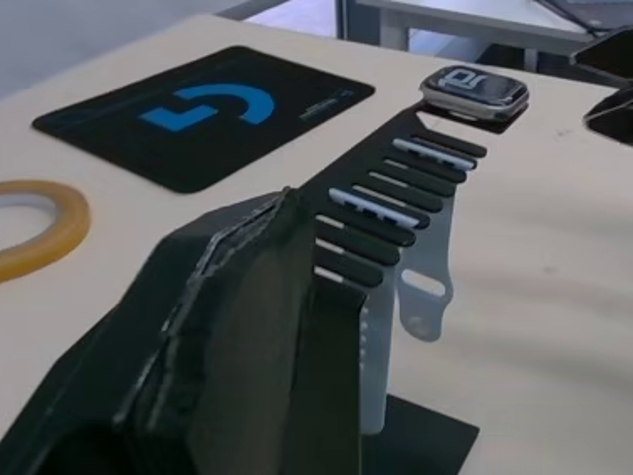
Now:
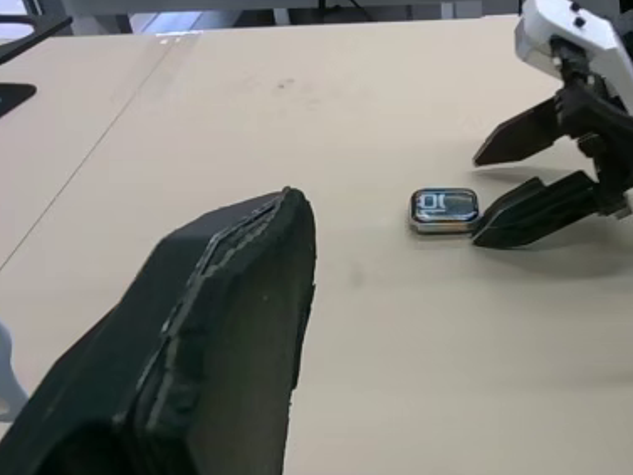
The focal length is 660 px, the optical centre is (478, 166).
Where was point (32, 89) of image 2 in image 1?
[372, 90]
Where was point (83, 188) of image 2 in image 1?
hidden
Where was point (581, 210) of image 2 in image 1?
out of view
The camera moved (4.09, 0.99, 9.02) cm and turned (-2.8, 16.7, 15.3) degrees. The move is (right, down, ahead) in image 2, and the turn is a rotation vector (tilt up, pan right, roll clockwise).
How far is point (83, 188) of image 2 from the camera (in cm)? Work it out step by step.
Same point in image 1: hidden, so can't triangulate
Depth by eye ~ 41.1 cm
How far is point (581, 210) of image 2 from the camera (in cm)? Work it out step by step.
Same point in image 1: out of view, so can't triangulate
Depth by eye ~ 34.2 cm
